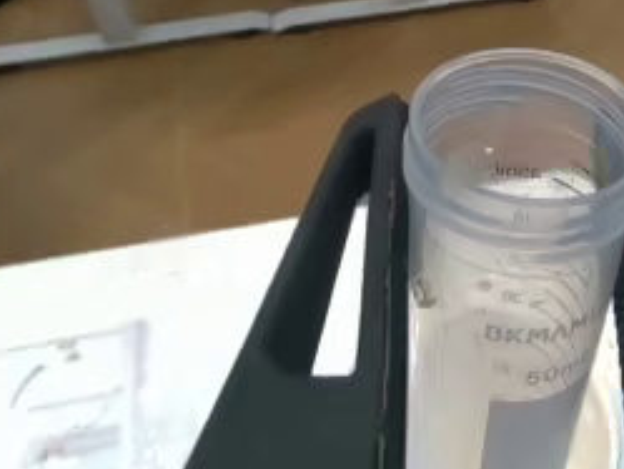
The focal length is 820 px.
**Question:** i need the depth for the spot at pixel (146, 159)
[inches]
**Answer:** ~59.1 inches.

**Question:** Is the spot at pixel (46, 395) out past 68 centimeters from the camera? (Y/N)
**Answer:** N.

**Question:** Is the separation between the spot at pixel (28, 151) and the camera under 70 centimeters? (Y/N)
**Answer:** N.

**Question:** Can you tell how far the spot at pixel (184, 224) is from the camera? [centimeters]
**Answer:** ~139.0 centimeters.

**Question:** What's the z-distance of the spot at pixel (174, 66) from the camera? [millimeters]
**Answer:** ~1671 millimeters.

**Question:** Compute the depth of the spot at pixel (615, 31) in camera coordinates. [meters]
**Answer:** ~1.575 meters.

